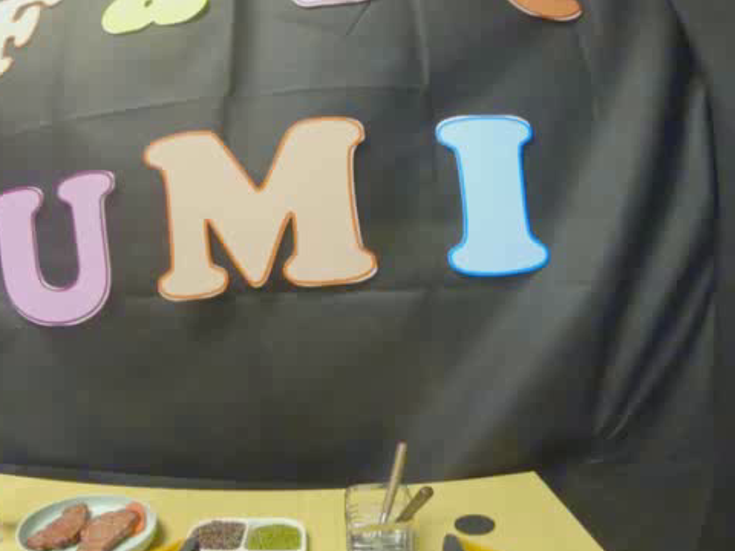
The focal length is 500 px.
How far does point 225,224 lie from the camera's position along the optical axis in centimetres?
76.6

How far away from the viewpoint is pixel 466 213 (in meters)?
0.78

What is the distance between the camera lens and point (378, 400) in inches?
30.93

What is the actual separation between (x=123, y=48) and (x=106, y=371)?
0.68m

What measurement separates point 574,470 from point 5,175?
121.7 centimetres

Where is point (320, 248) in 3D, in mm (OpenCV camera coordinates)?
(-71, -49, 772)

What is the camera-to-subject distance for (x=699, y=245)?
763 millimetres

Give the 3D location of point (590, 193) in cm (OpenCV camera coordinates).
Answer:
(37.2, -16.8, 77.9)

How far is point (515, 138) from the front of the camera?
2.558 ft

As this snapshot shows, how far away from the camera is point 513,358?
77.7cm

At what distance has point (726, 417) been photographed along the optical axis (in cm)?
71.6

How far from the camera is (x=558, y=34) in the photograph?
0.78 metres

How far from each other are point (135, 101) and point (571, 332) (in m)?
0.86

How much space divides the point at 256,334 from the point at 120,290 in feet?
0.82

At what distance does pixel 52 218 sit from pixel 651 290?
104.8 cm

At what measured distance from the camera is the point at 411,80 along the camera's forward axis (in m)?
0.77

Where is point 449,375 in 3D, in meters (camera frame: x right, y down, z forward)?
(0.134, 0.182, 0.788)

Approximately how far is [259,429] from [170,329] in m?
0.24
